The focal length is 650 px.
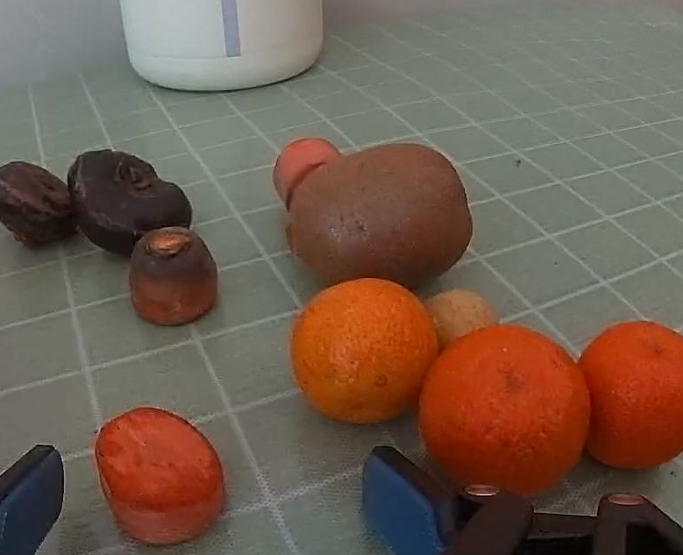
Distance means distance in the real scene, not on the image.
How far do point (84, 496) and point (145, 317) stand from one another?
0.07m

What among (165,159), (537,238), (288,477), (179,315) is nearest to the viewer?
(288,477)

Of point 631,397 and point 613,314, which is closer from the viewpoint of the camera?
point 631,397

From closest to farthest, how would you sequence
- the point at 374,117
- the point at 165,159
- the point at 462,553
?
the point at 462,553, the point at 165,159, the point at 374,117

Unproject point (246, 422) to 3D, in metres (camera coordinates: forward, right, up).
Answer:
(0.181, -0.026, -0.041)

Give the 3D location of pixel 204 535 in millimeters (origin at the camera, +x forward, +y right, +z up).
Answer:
(150, -32, -63)

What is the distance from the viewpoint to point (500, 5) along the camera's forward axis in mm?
566

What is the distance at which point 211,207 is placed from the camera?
0.896ft

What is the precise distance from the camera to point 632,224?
271 mm

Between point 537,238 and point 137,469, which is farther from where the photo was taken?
point 537,238

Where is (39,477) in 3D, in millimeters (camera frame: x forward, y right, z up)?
(113, -57, -39)

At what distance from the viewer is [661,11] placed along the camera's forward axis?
61.9 centimetres

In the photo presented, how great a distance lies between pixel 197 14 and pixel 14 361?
0.775 ft

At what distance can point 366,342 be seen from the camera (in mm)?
159

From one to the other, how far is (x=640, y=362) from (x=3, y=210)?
0.22 m

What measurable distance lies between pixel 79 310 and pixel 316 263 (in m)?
0.09

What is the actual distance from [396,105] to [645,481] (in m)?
0.26

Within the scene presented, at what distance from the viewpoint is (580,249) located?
0.25m

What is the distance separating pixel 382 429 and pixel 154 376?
71 millimetres

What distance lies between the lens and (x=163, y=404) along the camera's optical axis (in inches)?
7.25

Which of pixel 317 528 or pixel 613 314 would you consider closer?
pixel 317 528

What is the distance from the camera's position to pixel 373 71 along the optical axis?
406mm

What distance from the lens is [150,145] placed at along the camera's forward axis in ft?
1.06
